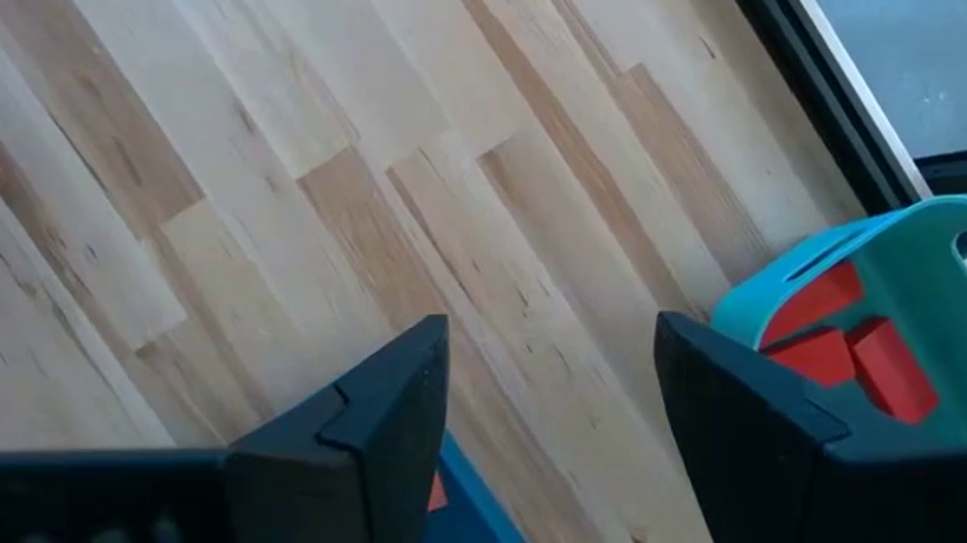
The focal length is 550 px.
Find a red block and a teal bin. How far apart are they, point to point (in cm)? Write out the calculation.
Red block: at (893, 380), depth ≈ 31.9 cm
Teal bin: at (920, 289), depth ≈ 31.7 cm
Gap in the image plane ≈ 5.5 cm
Depth gap = 31.9 − 31.7 = 0.2 cm
Straight-line distance = √(gap in the image plane² + depth gap²) = √(5.5² + 0.2²) = 5.5 cm
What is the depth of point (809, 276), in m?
0.25
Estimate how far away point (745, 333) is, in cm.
25.7
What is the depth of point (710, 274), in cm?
32.7
